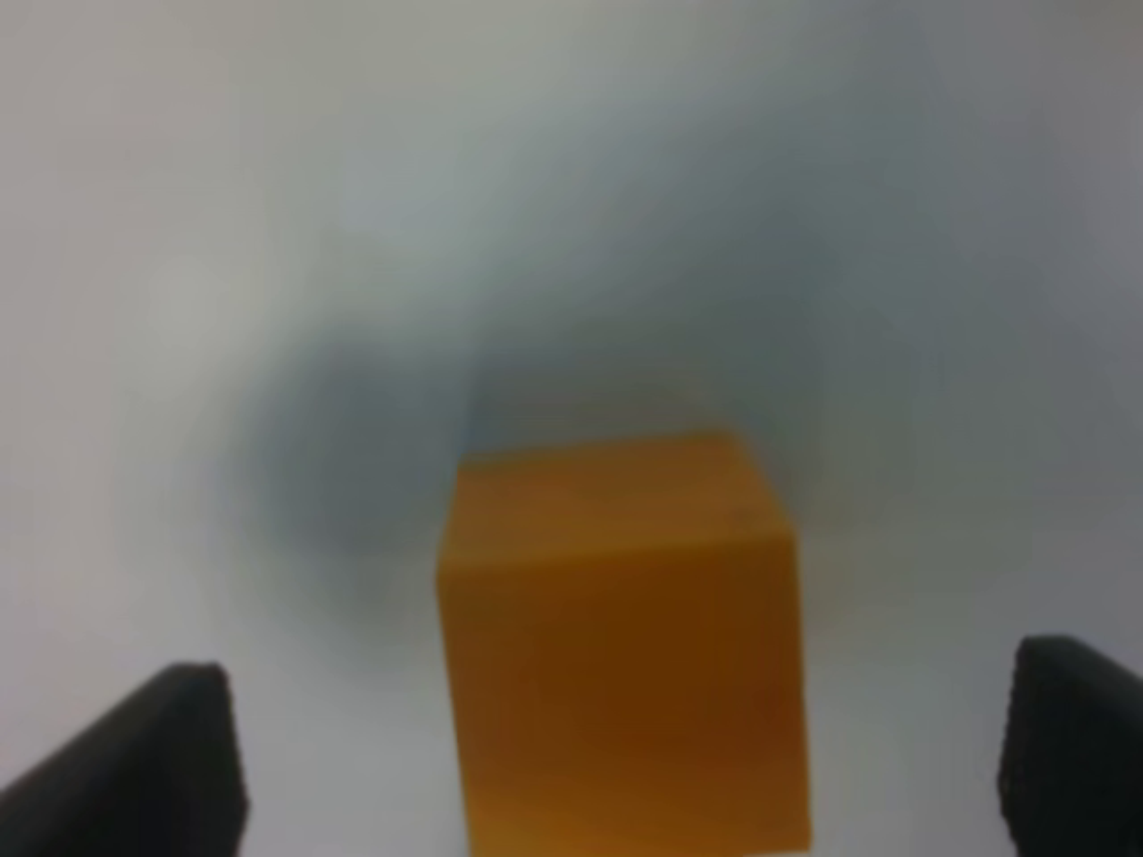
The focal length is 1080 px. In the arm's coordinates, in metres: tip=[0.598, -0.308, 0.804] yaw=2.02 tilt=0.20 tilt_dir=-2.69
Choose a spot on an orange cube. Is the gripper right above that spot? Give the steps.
Orange cube: at (620, 643)
Where the gripper would land: (597, 695)
Error right in the picture ≈ 0.003 m
Error up in the picture ≈ 0.005 m
Picture right, in the arm's axes = (cos(yaw), sin(yaw)) = (cos(2.02), sin(2.02)) = (-0.434, 0.901)
Picture up, in the arm's axes = (-sin(yaw), cos(yaw)) = (-0.901, -0.434)
Move = error right × picture right + error up × picture up = 0.003 × (-0.434, 0.901) + 0.005 × (-0.901, -0.434) = (-0.006, 0.001) m
Goal = tip + move = (0.598, -0.308) + (-0.006, 0.001) = (0.592, -0.307) m
Length of the move = √((-0.006)² + 0.001²) = 0.006 m
Lined up (within 0.02 m)? 0.006 < 0.02, so yes
